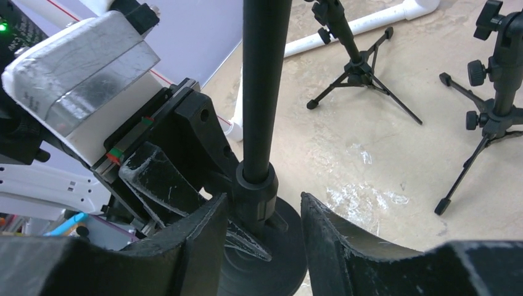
Q1. The small black tripod at (500, 115), relative to the gripper: left side or right side?
(A) left
(B) right
A1. B

Q2. In this image, is the thin black rod at (266, 13) less than 5.8 in from the tips of the fingers?
(A) No
(B) Yes
A2. B

Q3. Robot, how far forward along the approach axis is the small black tripod at (500, 115) from your fingertips?
(A) 14 in
(B) 3 in
(C) 8 in
(D) 5 in
A3. D

